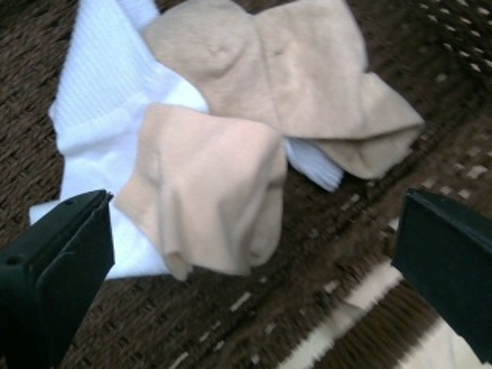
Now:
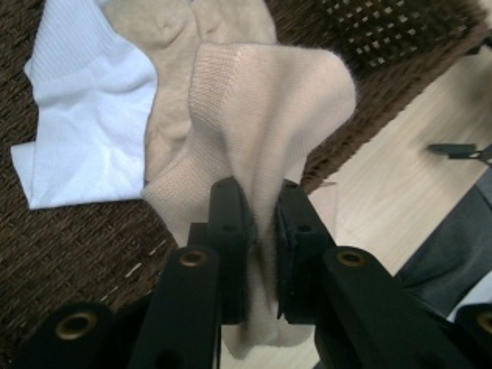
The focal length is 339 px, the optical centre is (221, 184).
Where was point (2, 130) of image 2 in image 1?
[23, 185]
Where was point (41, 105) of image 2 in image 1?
[67, 155]
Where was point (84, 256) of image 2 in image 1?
[117, 344]
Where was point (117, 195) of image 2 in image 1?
[158, 268]
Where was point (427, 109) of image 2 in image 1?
out of view
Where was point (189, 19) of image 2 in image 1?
[251, 39]
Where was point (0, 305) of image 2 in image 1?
out of view
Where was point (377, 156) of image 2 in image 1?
out of view
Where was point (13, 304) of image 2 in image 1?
out of view
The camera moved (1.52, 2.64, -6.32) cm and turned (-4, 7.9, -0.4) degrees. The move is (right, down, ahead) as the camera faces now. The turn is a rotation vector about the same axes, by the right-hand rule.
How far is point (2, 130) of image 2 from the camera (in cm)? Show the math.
Same point in image 1: (23, 185)
Lens distortion: small
Corrected for the turn = (23, 185) rotated by (4, -7.9, 0.4) degrees = (-46, 158)
Parallax in x = -46 − 2 = -48 px
Pixels from centre = -46 − 221 = -267 px
Depth = (focal length × move right − pixels from centre × move ahead) ÷ parallax = (339 × 1.52 − (-267) × (-6.32)) ÷ (-48) = (515.28 − 1687.44) ÷ (-48) = -1172.16 ÷ (-48) = 24.4 cm
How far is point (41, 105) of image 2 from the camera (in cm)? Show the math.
Same point in image 1: (67, 155)
Lens distortion: small
Corrected for the turn = (67, 155) rotated by (4, -7.9, 0.4) degrees = (5, 126)
Parallax in x = 5 − 41 = -36 px
Pixels from centre = 5 − 221 = -216 px
Depth = (focal length × move right − pixels from centre × move ahead) ÷ parallax = (339 × 1.52 − (-216) × (-6.32)) ÷ (-36) = (515.28 − 1365.12) ÷ (-36) = -849.84 ÷ (-36) = 23.6 cm
